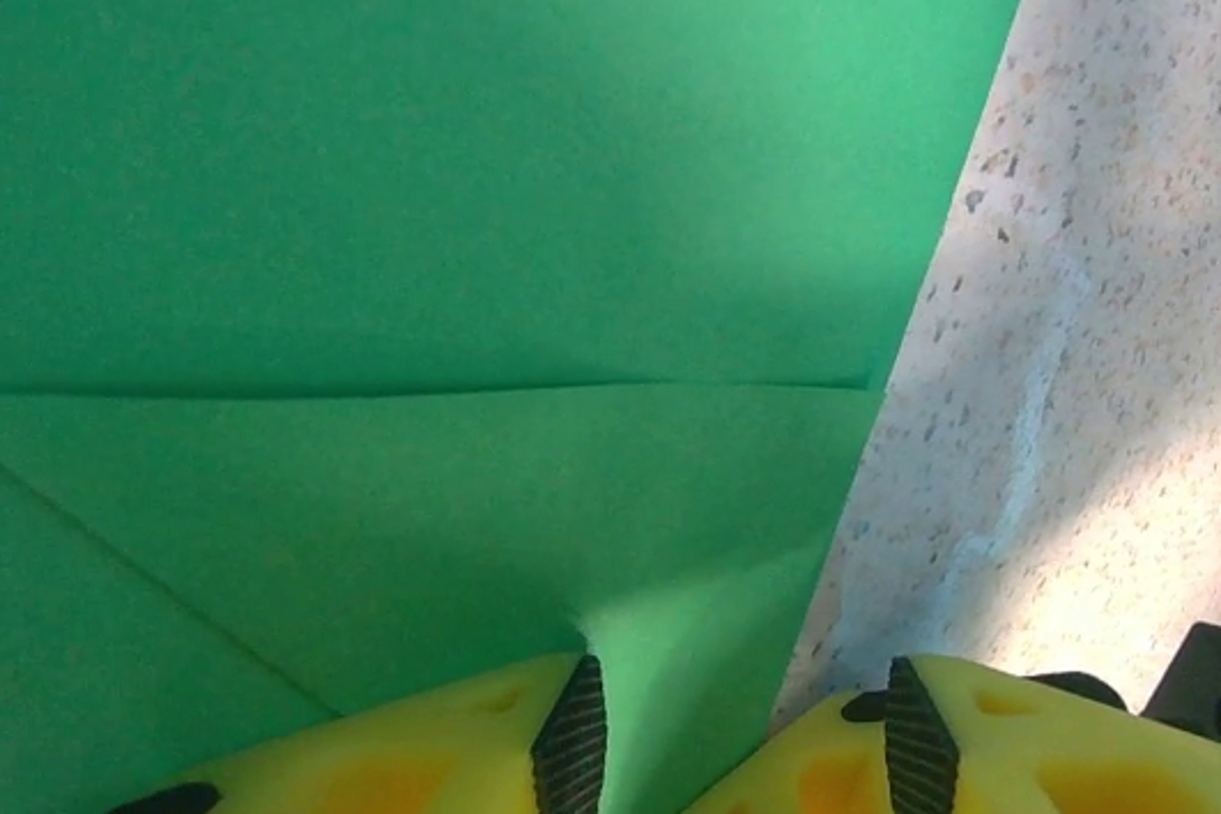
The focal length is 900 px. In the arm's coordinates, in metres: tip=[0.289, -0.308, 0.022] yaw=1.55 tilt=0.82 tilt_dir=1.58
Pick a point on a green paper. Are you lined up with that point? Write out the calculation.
Green paper: pixel (387, 546)
Going straight down, the gripper lands at: (659, 635)
Gap right in the image ≈ -0.027 m
Gap up in the image ≈ 0.027 m
Image right, in the arm's axes = (cos(yaw), sin(yaw)) = (cos(1.55), sin(1.55)) = (0.021, 1.000)
Image up, in the arm's axes = (-sin(yaw), cos(yaw)) = (-1.000, 0.021)
Move = gap right × image right + gap up × image up = -0.027 × (0.021, 1.000) + 0.027 × (-1.000, 0.021) = (-0.028, -0.026) m
Target = tip + move = (0.289, -0.308) + (-0.028, -0.026) = (0.261, -0.334) m
Length of the move = √((-0.028)² + (-0.026)²) = 0.038 m
Lined up (within 0.02 m)? 0.038 ≥ 0.02, so no
